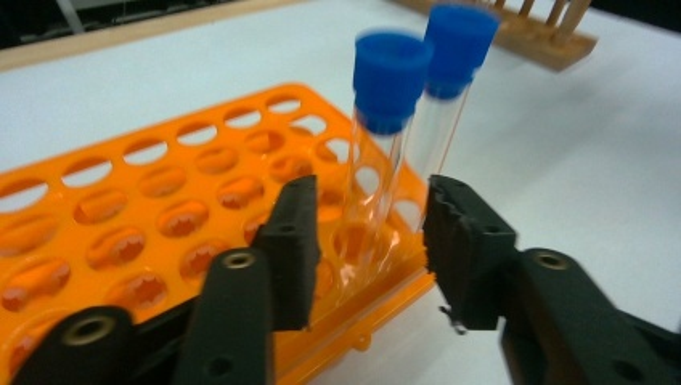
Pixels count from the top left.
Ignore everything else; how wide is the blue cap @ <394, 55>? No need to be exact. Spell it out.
fifteen millimetres
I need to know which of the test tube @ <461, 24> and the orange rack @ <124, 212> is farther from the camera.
the orange rack
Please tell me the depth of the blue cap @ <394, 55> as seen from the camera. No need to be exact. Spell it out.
seventy-one millimetres
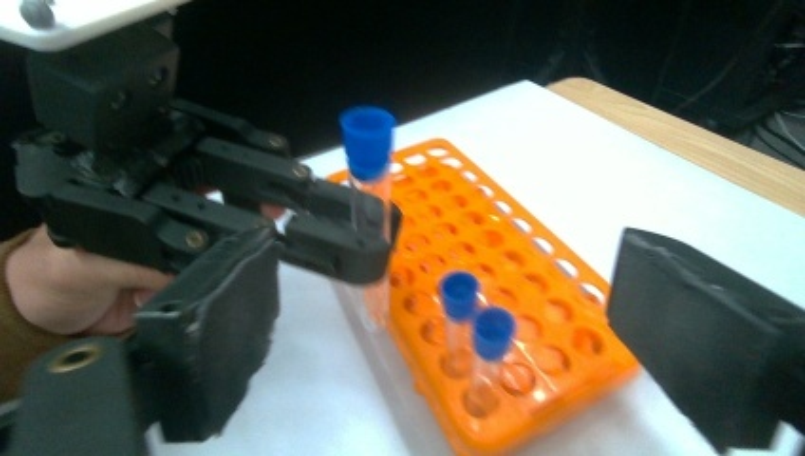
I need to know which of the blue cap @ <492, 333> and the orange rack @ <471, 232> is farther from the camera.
the orange rack
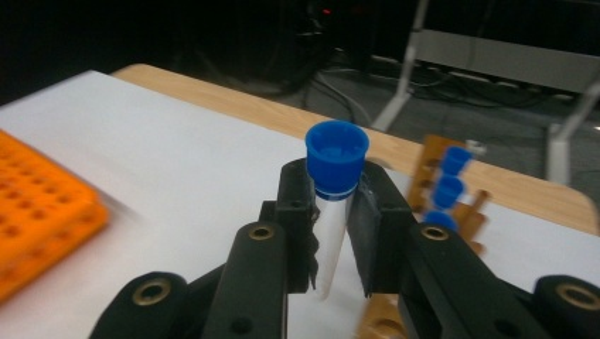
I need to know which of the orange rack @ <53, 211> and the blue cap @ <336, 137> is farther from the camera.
the orange rack
